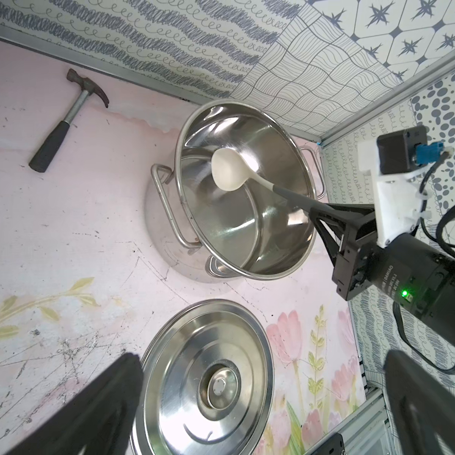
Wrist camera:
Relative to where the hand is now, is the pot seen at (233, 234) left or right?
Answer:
Left.
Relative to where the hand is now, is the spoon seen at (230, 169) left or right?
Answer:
Left.
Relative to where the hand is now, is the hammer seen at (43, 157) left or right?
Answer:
Left.
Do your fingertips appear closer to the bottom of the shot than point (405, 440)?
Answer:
No.
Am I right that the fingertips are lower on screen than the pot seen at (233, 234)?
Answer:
Yes.
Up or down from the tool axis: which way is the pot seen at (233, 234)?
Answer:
Down.
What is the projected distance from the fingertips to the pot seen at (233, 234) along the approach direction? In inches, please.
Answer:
15.9 in.
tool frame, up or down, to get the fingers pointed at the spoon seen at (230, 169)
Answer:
Down.
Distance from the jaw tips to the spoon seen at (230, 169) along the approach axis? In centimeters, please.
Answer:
40.3 cm.
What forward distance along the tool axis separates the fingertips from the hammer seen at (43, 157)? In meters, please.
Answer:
0.293 m.
